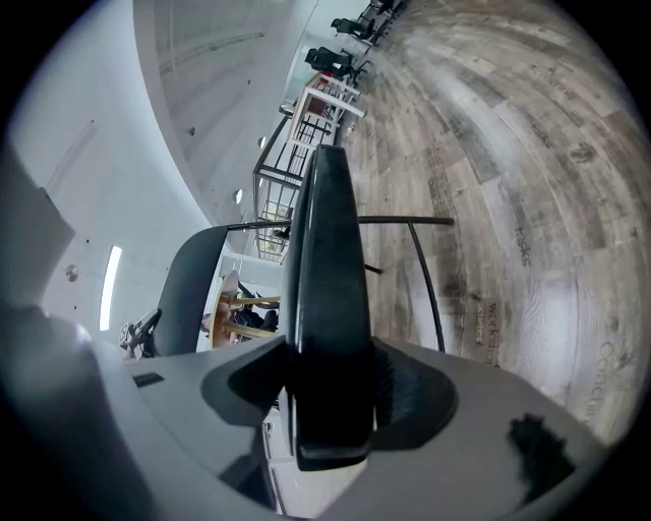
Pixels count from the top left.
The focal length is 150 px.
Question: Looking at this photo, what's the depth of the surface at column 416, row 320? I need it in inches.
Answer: Roughly 18.9 in.

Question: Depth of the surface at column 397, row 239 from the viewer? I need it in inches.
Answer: Roughly 25.8 in.

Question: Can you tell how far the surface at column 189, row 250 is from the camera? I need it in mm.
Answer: Roughly 396 mm.

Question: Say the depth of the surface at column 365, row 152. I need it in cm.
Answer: Roughly 112.3 cm.

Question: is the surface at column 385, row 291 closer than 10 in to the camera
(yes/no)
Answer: No.

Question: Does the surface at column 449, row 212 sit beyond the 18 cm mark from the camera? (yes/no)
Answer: Yes.

